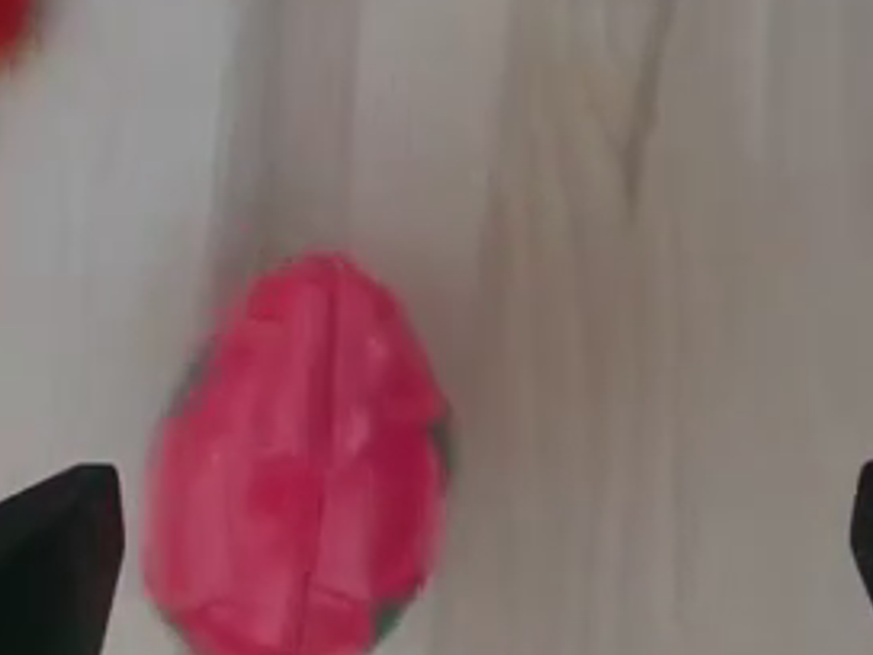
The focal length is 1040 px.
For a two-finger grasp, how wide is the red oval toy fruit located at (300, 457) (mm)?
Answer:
46
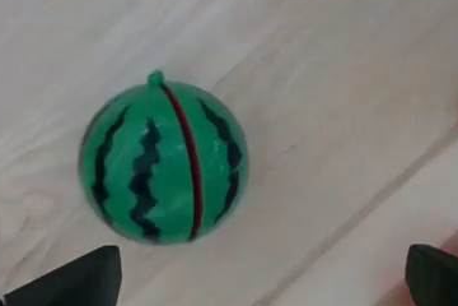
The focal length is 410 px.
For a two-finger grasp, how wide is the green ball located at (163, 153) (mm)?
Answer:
57
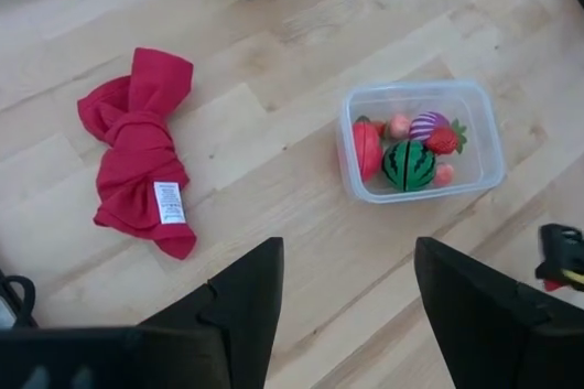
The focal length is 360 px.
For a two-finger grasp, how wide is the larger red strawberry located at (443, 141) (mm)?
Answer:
32
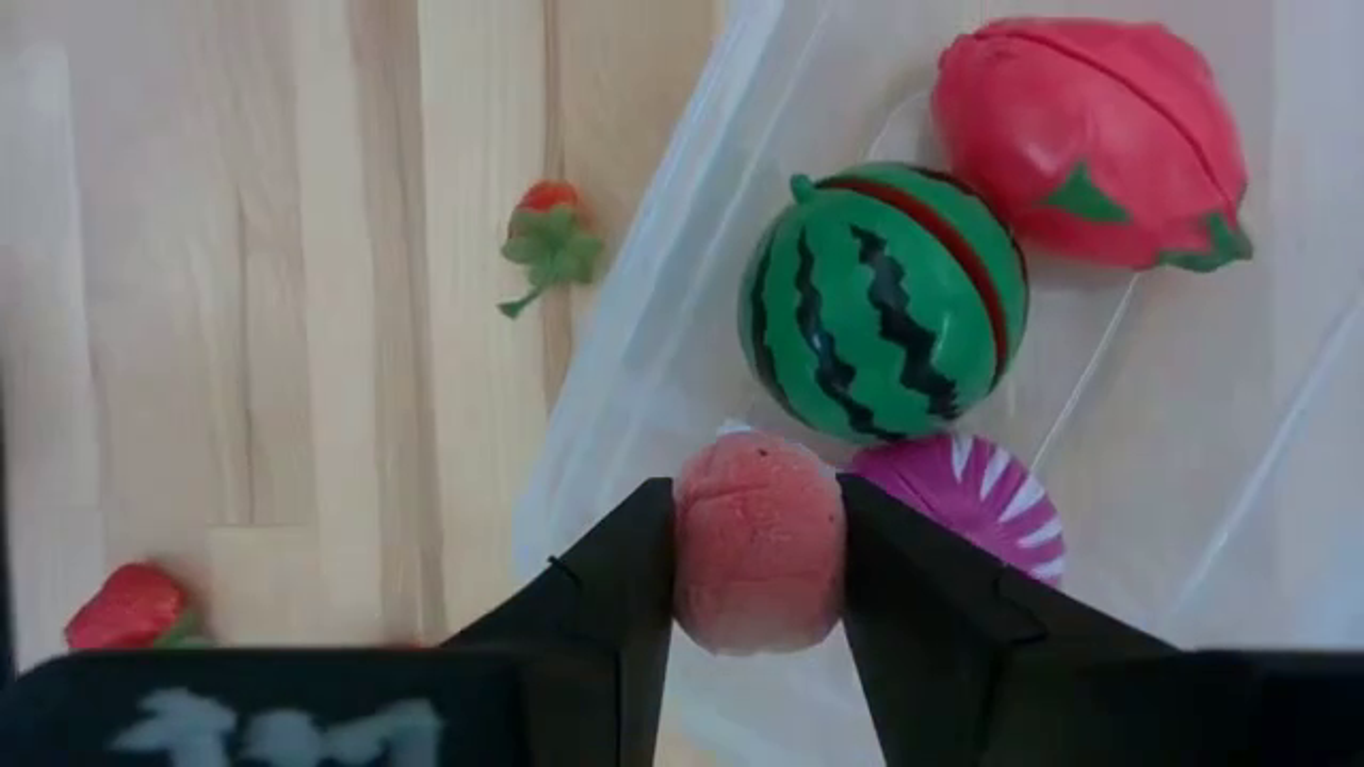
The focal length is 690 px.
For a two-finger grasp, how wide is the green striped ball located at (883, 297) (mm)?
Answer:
57
